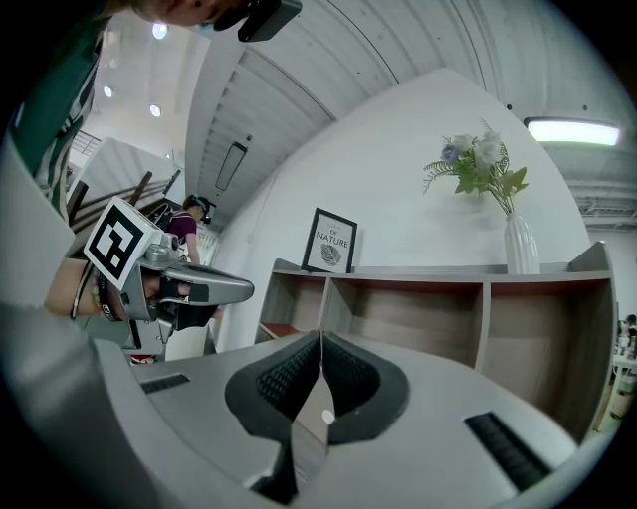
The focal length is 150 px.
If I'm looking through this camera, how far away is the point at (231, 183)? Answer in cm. 263.8 centimeters.
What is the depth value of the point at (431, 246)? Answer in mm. 337 millimeters.
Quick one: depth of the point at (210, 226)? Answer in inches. 200.8 inches.
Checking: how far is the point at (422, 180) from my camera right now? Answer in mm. 407 millimeters.
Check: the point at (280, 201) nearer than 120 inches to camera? Yes.
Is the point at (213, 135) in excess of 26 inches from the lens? Yes.
